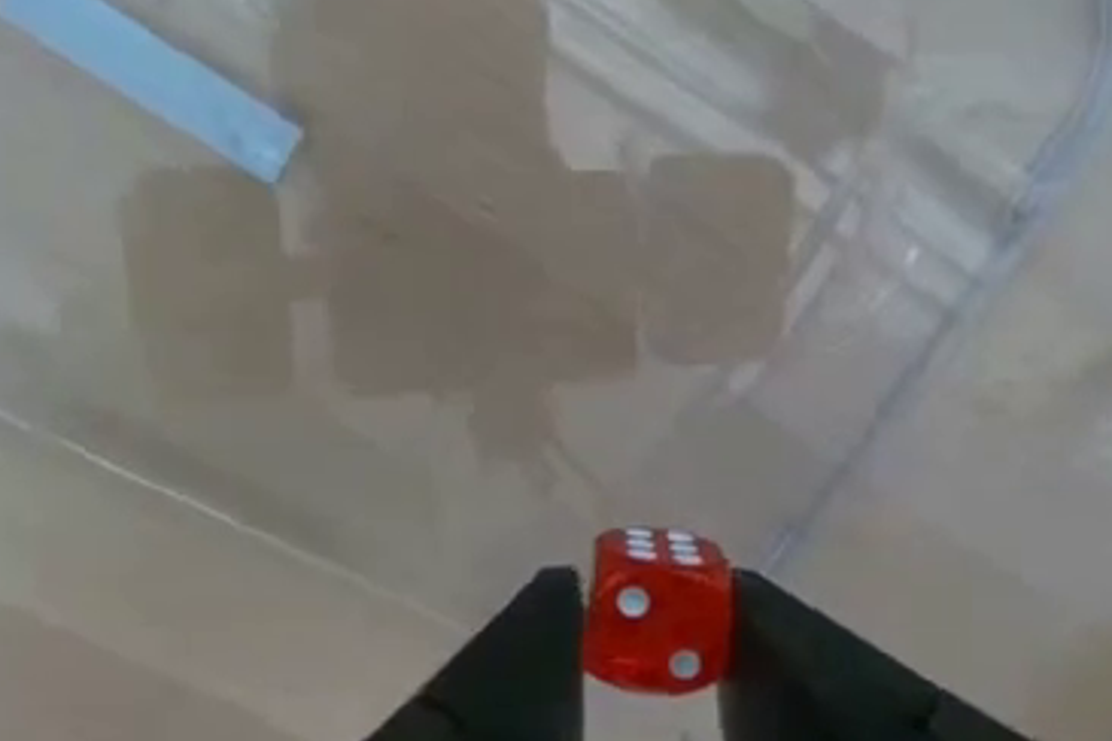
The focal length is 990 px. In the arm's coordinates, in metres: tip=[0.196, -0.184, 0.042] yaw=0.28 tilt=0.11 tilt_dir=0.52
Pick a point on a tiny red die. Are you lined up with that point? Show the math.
Tiny red die: at (660, 608)
Going straight down, the gripper lands at: (658, 618)
Gap right in the image ≈ -0.001 m
Gap up in the image ≈ 0.007 m
Image right, in the arm's axes = (cos(yaw), sin(yaw)) = (cos(0.28), sin(0.28)) = (0.961, 0.276)
Image up, in the arm's axes = (-sin(yaw), cos(yaw)) = (-0.276, 0.961)
Move = gap right × image right + gap up × image up = -0.001 × (0.961, 0.276) + 0.007 × (-0.276, 0.961) = (-0.003, 0.006) m
Target = tip + move = (0.196, -0.184) + (-0.003, 0.006) = (0.193, -0.178) m
Length of the move = √((-0.003)² + 0.006²) = 0.007 m
Lined up (within 0.02 m)? 0.007 < 0.02, so yes
